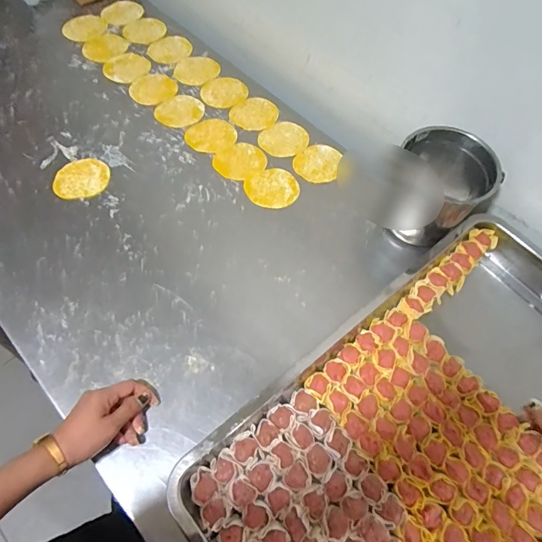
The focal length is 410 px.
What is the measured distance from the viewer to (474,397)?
0.51 m

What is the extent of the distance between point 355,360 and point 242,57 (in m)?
0.60

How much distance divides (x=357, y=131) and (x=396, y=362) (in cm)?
41.0

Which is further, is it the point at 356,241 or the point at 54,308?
the point at 356,241

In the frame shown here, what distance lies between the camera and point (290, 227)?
64.9 centimetres

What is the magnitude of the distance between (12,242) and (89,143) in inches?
8.40

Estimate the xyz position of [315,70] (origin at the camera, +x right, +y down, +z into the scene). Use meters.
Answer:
(0.080, -0.357, 0.729)

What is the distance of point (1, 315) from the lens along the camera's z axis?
56.9 cm

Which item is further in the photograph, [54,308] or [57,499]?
[57,499]

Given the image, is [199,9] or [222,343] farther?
[199,9]

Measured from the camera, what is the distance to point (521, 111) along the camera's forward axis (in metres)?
0.54

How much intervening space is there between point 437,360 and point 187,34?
2.556 ft

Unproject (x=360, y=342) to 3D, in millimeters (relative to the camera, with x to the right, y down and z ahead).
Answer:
(117, 94, 536)

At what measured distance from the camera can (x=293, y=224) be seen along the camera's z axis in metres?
0.65

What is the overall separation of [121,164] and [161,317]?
0.948 feet

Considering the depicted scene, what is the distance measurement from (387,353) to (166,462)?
30.3 cm

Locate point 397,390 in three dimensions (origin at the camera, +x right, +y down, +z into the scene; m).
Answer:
(0.156, 0.148, 0.506)

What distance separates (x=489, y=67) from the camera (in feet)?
1.85

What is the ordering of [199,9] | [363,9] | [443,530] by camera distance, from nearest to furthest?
1. [443,530]
2. [363,9]
3. [199,9]

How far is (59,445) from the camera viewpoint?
439 millimetres

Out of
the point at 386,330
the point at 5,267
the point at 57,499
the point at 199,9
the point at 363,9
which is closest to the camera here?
the point at 386,330

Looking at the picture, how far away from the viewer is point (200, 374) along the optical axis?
537 mm

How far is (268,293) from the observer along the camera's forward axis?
0.59m
